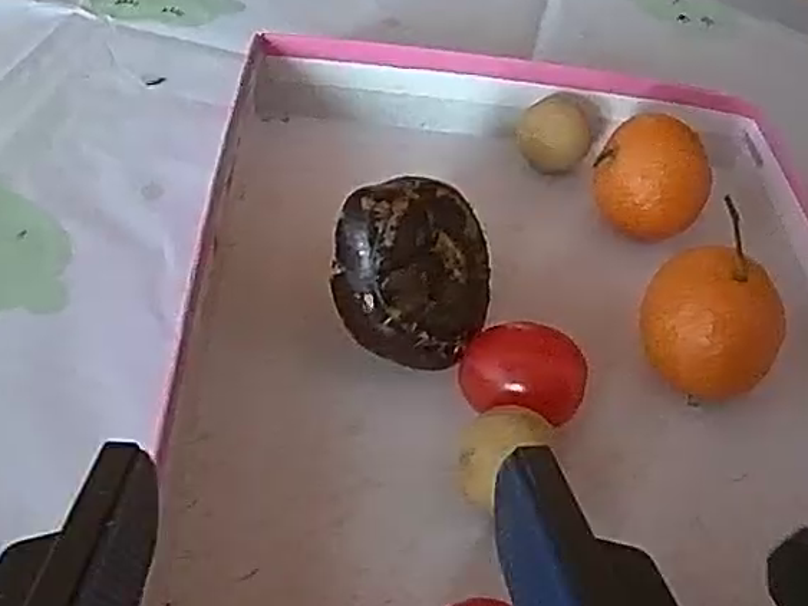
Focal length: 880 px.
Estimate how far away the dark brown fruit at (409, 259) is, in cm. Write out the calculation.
Physical size ≈ 4.7 cm
Endpoints: (409, 177), (409, 366)
Size in pixels = 366 - 177 = 189 px
Distance from the camera = focal length · physical size / size in pixels = 880 · 4.7 / 189 = 21.9 cm
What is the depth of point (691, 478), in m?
0.207
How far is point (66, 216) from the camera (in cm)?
26.3
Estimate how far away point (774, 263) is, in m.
0.270
